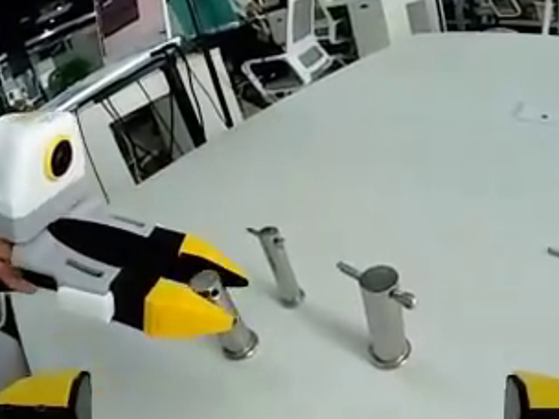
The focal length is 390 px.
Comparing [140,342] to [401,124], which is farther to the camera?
[401,124]

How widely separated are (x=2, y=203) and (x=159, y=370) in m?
0.157

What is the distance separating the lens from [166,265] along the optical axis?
229 millimetres

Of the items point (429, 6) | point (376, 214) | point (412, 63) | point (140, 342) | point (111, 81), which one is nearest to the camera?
point (140, 342)

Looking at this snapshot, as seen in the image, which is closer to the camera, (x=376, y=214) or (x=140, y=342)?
(x=140, y=342)

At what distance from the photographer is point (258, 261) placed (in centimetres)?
33.3

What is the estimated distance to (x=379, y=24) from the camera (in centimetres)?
309.7

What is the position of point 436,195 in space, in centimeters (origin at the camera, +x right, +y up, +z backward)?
(14.4, 1.3, -33.8)

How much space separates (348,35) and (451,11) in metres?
1.713

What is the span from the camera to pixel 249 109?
2505 millimetres

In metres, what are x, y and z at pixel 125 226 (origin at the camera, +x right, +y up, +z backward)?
(-0.100, -0.011, -0.241)

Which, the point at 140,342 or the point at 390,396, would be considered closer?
the point at 390,396

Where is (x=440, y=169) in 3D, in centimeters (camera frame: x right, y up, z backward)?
(16.3, 4.0, -37.2)

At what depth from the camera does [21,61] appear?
4.073 m

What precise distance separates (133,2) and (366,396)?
0.789 m

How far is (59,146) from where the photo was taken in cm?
19.7

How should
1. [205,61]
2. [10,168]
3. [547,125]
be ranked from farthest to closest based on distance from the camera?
[205,61], [547,125], [10,168]

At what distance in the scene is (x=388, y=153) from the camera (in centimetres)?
43.3

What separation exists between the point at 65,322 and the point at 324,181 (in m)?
0.307

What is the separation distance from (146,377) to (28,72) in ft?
17.597

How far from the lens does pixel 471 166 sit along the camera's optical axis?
36.3 centimetres

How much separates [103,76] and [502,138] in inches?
23.29

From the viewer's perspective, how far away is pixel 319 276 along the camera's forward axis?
29.4 centimetres
